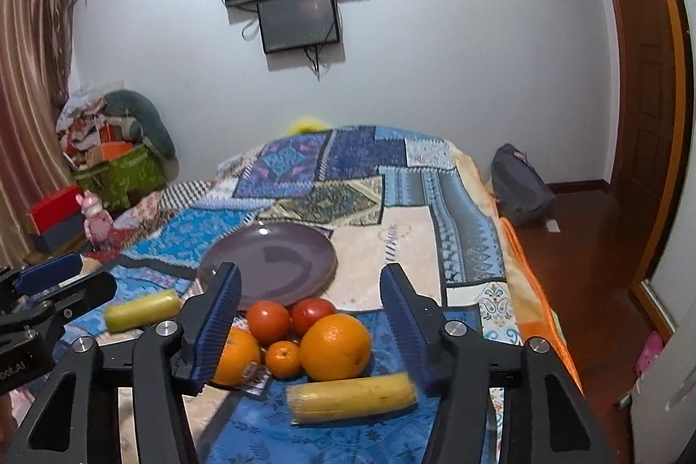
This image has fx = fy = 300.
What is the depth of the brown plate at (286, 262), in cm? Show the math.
Actual size ≈ 19.6 cm
Edges: (198, 272), (336, 257)
Apparent size = √((336 - 198)² + (272 - 257)²) = 139 px
Distance from the camera = focal length × actual size / apparent size = 300 × 19.6 / 139 = 42.3 cm
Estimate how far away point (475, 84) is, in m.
1.355
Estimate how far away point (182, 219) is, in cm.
69.3
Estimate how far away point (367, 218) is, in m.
0.547
